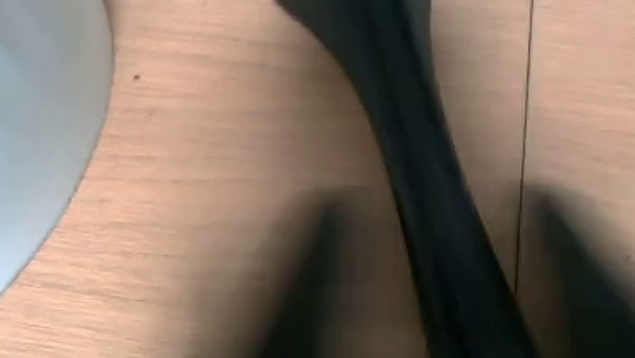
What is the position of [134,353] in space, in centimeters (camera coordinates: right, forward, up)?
(-4.3, 13.2, -4.1)

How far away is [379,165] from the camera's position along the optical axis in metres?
0.142

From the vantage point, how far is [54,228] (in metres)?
0.147

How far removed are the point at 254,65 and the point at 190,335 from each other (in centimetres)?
7.5

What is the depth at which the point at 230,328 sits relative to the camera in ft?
0.431

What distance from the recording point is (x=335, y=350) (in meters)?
0.120

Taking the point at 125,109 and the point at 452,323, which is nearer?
the point at 452,323

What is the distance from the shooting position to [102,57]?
0.159 metres

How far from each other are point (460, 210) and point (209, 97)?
0.251 ft

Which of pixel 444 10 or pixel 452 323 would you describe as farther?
pixel 444 10

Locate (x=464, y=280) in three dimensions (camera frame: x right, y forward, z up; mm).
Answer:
(33, 117, -23)

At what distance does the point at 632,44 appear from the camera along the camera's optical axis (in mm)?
147

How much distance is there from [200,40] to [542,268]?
0.371 feet

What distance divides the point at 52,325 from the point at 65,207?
30mm

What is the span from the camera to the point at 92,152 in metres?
0.154

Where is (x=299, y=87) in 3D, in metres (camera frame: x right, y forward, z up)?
(-0.005, 0.154, 0.025)

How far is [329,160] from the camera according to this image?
145mm

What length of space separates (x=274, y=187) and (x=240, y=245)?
17mm

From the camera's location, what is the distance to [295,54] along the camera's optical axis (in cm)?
15.8

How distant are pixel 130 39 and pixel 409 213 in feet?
0.320
